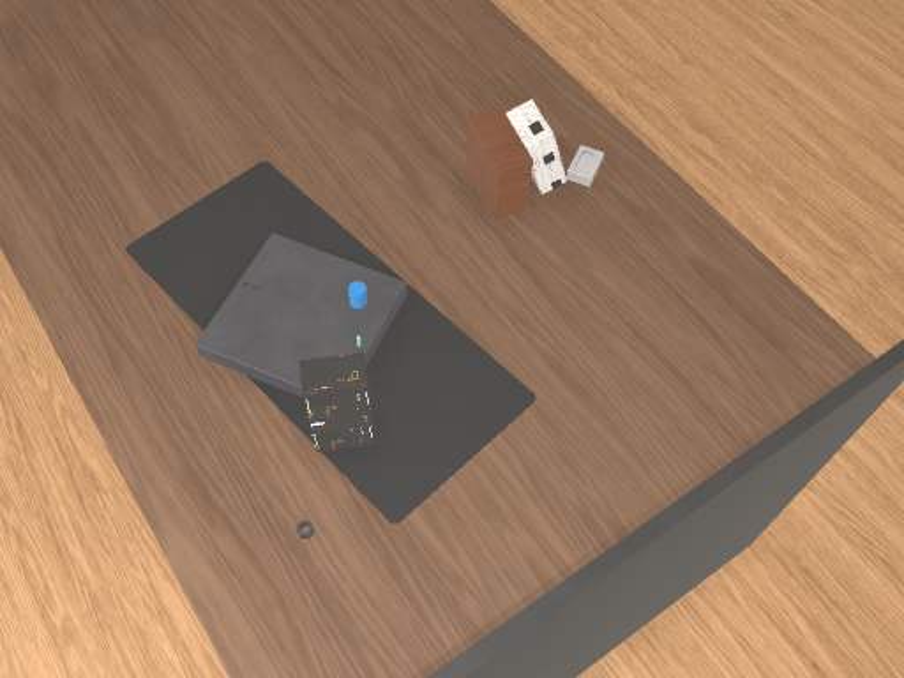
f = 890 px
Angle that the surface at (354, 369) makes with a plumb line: 90 deg
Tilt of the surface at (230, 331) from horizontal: 0 deg
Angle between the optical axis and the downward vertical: 32 deg
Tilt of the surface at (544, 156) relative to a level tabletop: 90 deg
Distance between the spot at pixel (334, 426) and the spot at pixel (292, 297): 9 inches
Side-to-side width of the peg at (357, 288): 1 inch
